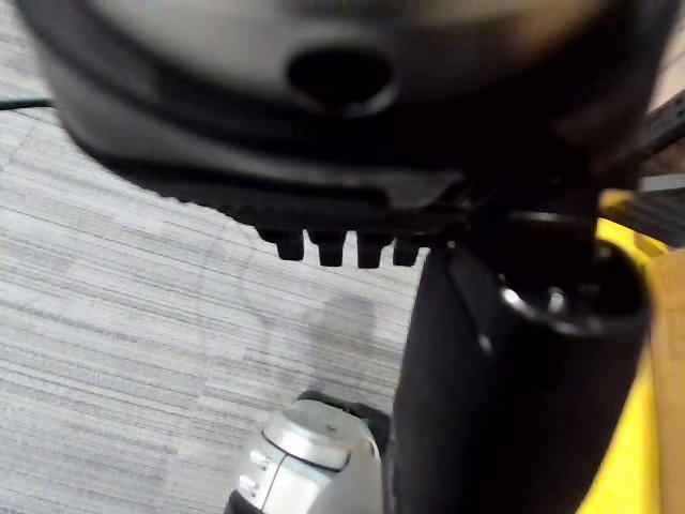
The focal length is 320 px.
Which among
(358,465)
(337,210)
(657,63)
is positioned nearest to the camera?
(657,63)

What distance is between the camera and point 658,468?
1.380 ft

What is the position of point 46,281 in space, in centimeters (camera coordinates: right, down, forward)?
(-52.8, 0.8, 53.9)

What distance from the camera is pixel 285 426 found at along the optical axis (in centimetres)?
24.9

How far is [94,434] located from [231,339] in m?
0.250

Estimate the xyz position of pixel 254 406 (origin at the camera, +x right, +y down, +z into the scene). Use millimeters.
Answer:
(-184, 234, 574)

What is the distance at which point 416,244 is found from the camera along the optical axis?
3.26 inches

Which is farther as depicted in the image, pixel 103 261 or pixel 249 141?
pixel 103 261

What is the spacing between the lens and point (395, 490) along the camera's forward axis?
76 millimetres

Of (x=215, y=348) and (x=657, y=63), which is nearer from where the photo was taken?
(x=657, y=63)

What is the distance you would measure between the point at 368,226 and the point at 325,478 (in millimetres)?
218

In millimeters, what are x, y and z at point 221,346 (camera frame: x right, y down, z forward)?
(-246, 128, 581)

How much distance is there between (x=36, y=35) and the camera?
35mm

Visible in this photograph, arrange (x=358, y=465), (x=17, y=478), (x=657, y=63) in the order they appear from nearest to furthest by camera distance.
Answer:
1. (x=657, y=63)
2. (x=358, y=465)
3. (x=17, y=478)

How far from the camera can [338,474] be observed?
0.752 feet

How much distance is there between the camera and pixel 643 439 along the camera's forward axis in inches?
17.29

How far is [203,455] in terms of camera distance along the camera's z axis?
543 millimetres

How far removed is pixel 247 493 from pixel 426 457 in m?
0.223

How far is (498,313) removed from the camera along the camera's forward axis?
47 millimetres

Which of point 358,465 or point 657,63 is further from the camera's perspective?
point 358,465

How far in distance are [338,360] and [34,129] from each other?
0.714 m

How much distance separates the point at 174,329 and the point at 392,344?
16.06 inches

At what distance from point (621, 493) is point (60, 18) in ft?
2.095
